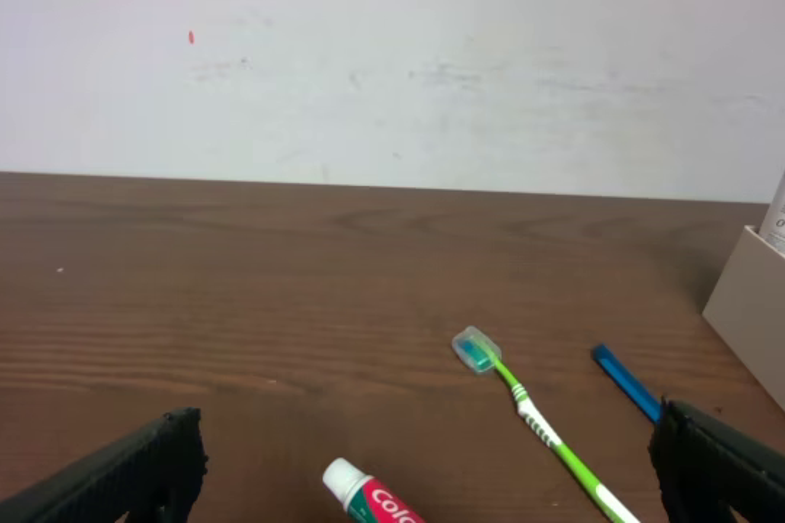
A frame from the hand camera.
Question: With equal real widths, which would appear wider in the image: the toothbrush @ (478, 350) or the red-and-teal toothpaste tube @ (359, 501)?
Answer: the red-and-teal toothpaste tube

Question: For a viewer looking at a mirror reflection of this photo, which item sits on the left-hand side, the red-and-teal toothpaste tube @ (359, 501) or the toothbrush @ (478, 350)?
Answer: the toothbrush

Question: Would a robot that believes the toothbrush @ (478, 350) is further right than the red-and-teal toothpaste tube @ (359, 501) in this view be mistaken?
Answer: no

